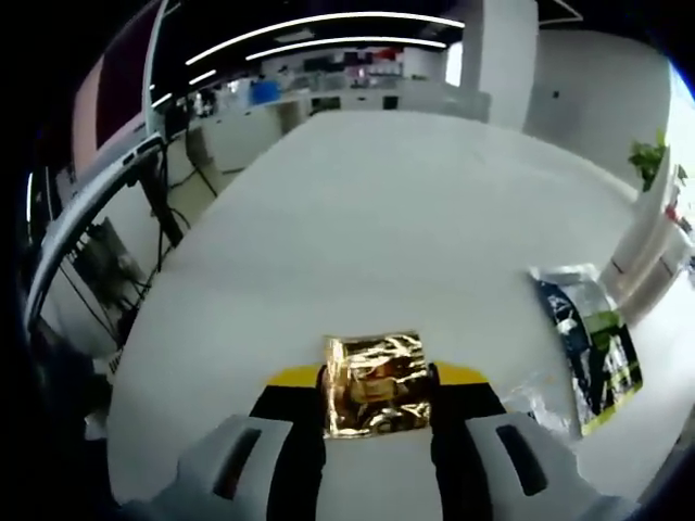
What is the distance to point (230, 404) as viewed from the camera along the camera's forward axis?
0.340 ft

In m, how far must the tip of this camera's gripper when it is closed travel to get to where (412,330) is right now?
0.04

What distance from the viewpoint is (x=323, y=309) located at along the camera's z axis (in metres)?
0.15

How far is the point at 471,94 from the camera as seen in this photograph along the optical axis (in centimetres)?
77.4

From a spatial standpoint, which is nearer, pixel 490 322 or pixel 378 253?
pixel 490 322

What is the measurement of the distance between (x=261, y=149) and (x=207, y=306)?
2428 millimetres

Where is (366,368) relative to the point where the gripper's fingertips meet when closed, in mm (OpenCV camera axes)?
(1, 9, 1)

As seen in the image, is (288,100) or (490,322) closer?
(490,322)

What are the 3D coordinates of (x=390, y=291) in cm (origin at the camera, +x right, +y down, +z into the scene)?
(1.5, 1.8, 16.5)

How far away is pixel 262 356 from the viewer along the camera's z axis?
0.422 ft

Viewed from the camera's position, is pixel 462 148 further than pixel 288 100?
No

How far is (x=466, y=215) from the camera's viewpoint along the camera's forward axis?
23.3 cm

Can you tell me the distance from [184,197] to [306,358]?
2.84m

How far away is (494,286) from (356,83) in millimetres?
4899

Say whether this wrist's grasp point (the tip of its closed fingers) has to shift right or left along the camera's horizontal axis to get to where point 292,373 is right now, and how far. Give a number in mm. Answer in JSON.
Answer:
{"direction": "left", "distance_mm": 32}

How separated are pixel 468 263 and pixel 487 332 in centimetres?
6.6

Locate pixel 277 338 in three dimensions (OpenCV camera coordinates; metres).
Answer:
(-0.061, 0.047, 0.139)

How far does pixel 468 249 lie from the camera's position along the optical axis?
19.6 cm

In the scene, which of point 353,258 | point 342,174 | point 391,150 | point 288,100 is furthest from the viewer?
point 288,100

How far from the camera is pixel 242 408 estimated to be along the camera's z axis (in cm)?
10.3

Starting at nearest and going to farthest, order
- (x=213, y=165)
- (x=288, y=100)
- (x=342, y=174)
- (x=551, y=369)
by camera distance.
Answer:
(x=551, y=369) < (x=342, y=174) < (x=288, y=100) < (x=213, y=165)

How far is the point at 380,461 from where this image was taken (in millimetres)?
88

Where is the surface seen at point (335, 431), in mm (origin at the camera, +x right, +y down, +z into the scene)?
(-19, 88, 99)

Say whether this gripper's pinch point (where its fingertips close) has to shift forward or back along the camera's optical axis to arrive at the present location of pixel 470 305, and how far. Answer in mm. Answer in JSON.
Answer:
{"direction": "forward", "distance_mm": 30}

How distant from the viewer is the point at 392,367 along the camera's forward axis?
125 mm

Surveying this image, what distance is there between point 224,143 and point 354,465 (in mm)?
2816

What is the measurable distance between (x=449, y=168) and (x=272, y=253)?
0.939 ft
